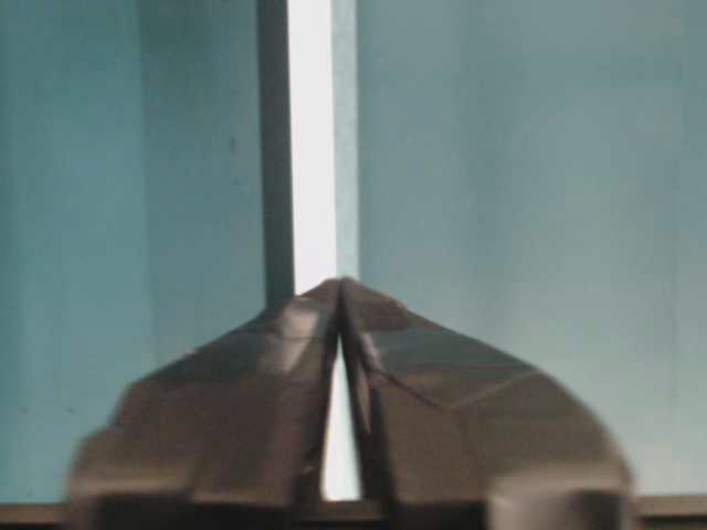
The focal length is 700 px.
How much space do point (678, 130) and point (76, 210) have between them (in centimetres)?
27.0

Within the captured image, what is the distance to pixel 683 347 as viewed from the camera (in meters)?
0.31

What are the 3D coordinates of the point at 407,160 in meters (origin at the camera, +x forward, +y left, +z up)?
(0.318, -0.030, 0.045)

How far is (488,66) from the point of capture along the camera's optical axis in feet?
1.03

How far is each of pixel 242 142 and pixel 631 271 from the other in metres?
0.18

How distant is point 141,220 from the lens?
0.32 metres

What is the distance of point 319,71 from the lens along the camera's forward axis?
305 millimetres

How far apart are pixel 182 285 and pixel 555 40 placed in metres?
0.20

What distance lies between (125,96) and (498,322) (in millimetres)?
199

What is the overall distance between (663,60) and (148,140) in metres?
0.23

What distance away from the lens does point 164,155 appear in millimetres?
319

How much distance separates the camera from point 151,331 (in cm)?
32.3

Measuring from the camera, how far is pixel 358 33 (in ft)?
1.03

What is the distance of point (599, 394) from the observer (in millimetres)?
309

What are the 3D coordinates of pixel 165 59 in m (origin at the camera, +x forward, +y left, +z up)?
(0.317, 0.079, 0.091)

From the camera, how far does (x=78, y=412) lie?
324 millimetres

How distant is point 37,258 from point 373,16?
0.19 metres

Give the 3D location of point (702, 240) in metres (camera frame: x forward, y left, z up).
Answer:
(0.305, -0.158, 0.009)
